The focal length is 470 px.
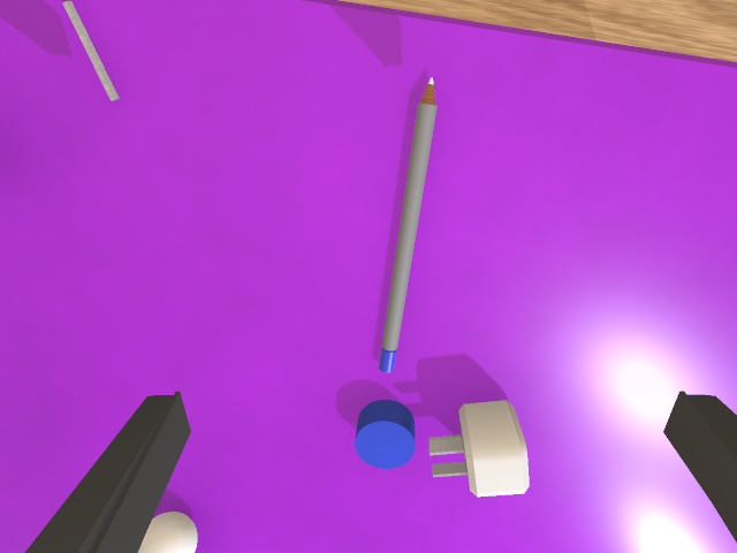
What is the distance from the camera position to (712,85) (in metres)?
0.168

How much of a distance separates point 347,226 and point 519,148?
75 mm

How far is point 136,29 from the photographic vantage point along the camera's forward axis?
174 millimetres

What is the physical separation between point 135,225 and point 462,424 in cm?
16.9

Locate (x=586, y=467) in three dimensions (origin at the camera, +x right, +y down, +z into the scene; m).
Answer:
(0.110, 0.096, 0.237)

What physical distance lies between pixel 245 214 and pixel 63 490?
8.11 inches

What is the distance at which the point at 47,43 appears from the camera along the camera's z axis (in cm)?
17.8

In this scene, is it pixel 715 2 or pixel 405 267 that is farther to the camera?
pixel 715 2

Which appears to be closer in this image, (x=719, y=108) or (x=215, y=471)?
(x=719, y=108)

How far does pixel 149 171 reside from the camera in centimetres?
19.5

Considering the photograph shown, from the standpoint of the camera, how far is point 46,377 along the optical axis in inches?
9.44

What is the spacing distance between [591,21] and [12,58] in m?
1.048

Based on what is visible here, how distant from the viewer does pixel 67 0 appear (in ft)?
0.565

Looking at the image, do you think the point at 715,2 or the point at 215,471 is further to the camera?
the point at 715,2

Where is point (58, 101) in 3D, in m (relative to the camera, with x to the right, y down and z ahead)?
(-0.123, -0.069, 0.187)

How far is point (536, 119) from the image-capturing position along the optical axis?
0.176 metres

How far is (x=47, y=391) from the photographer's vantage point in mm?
243
